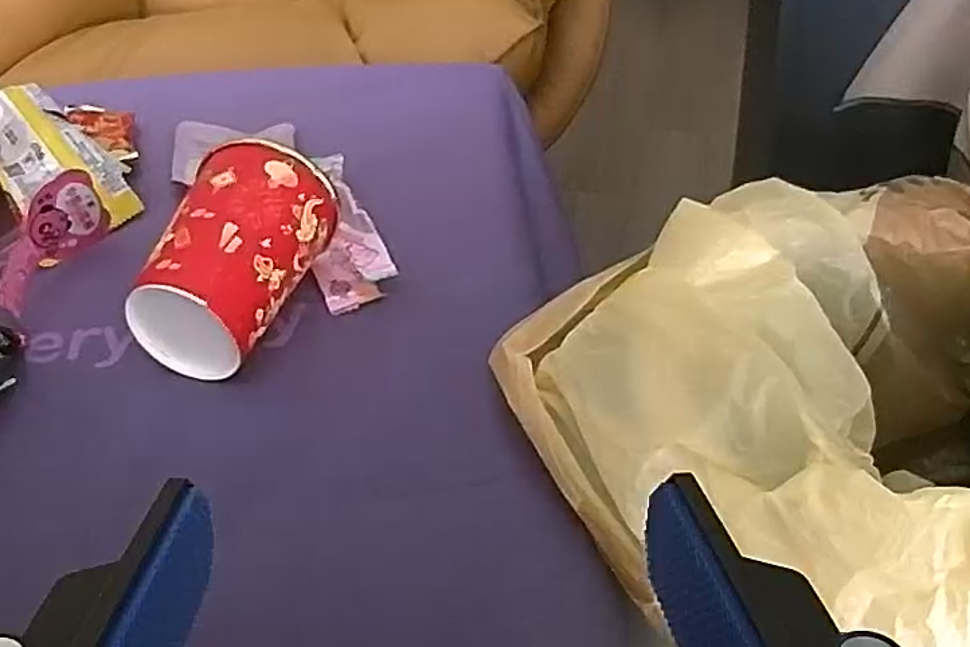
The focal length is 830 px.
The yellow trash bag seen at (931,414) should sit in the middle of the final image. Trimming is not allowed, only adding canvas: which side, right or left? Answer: right
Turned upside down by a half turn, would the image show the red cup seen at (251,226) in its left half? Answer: no
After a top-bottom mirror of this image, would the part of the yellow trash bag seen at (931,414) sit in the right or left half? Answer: right
